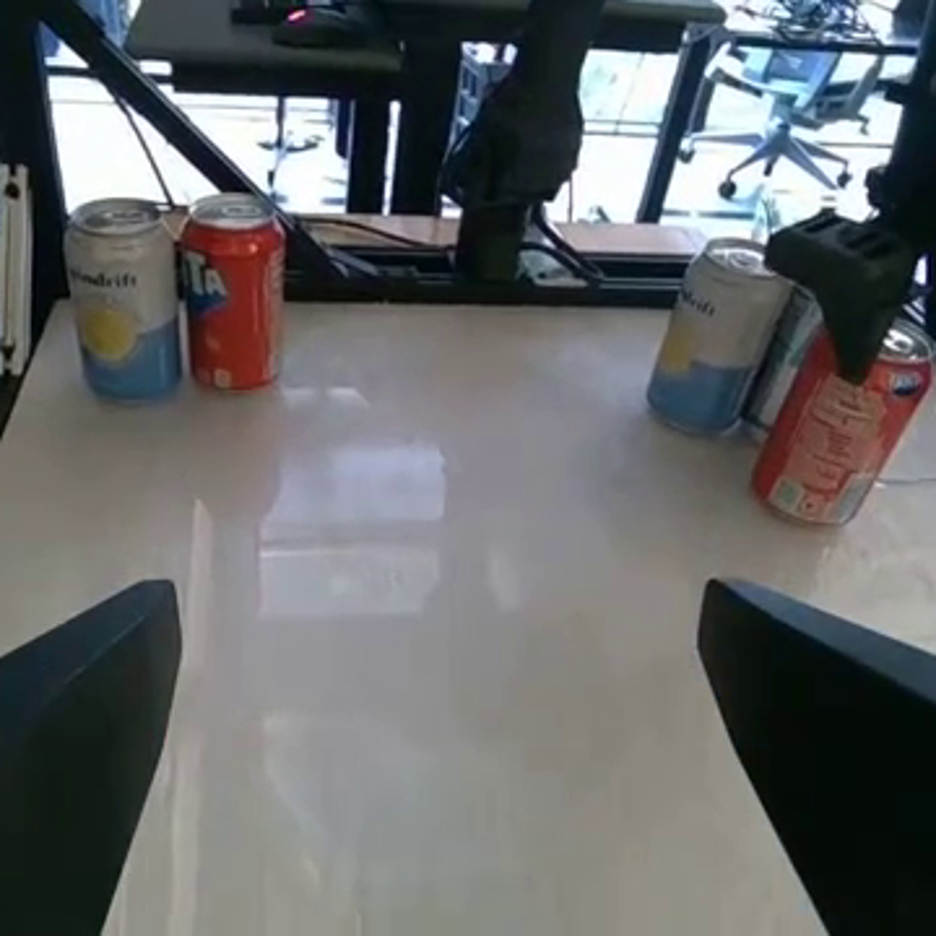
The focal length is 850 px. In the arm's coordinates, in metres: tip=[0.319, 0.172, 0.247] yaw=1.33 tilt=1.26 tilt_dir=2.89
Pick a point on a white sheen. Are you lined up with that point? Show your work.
White sheen: at (357, 508)
Going straight down, the gripper lands: below the image
Gap right in the image ~ -0.010 m
Gap up in the image ~ 0.313 m
Image right, in the arm's axes = (cos(yaw), sin(yaw)) = (cos(1.33), sin(1.33)) = (0.238, 0.971)
Image up, in the arm's axes = (-sin(yaw), cos(yaw)) = (-0.971, 0.238)
Move = gap right * image right + gap up * image up = -0.010 * (0.238, 0.971) + 0.313 * (-0.971, 0.238) = (-0.306, 0.065) m
New position = tip + move = (0.319, 0.172) + (-0.306, 0.065) = (0.013, 0.237) m
Length of the move = sqrt((-0.306)**2 + 0.065**2) = 0.313 m
Lined up (within 0.02 m)? 0.313 >= 0.02, so no
